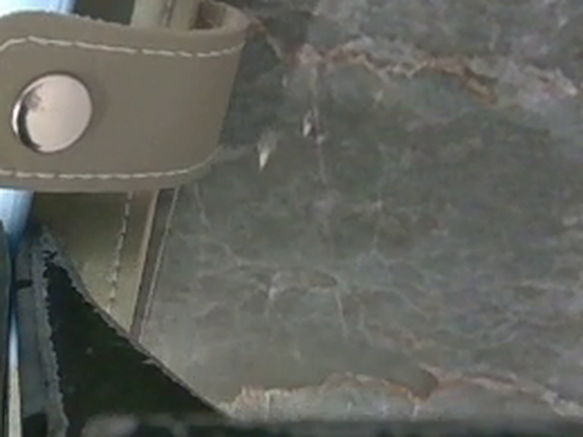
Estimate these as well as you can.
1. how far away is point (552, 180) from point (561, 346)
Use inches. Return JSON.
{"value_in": 1.0}
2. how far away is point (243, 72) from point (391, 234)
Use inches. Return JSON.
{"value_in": 1.2}
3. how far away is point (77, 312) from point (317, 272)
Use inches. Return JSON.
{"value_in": 2.2}
